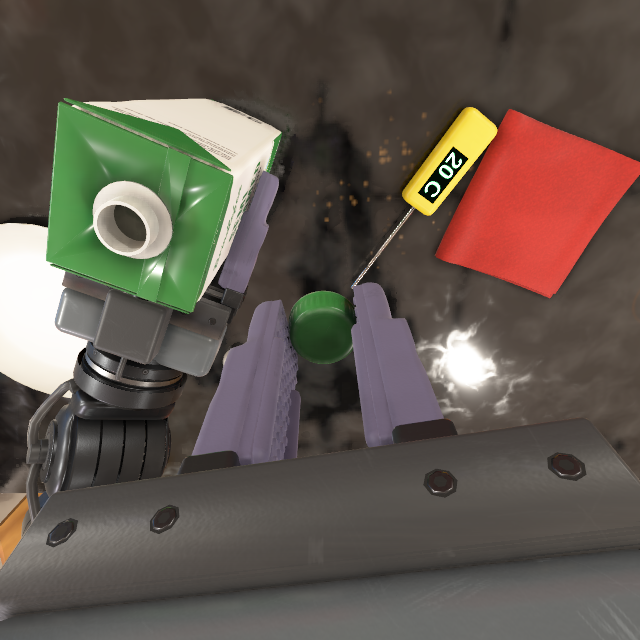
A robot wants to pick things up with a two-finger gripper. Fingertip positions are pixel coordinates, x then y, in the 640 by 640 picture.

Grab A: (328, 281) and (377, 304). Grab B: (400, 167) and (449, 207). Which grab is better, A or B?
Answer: B

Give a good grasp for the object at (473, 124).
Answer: [[382, 184], [476, 185]]

